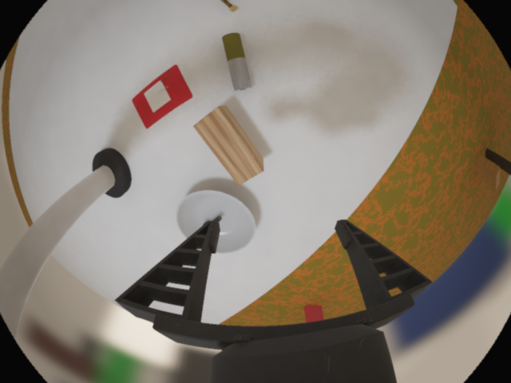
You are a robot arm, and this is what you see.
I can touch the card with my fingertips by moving 0.14 m to the left, 0.07 m up and 0.15 m forward.
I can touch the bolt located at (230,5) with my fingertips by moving 0.04 m to the left, 0.19 m up and 0.15 m forward.
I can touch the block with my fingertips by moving 0.04 m to the left, 0.01 m up and 0.11 m forward.
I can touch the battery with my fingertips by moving 0.03 m to the left, 0.10 m up and 0.13 m forward.
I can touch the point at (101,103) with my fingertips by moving 0.26 m to the left, 0.09 m up and 0.16 m forward.
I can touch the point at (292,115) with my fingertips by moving 0.03 m to the right, 0.04 m up and 0.15 m forward.
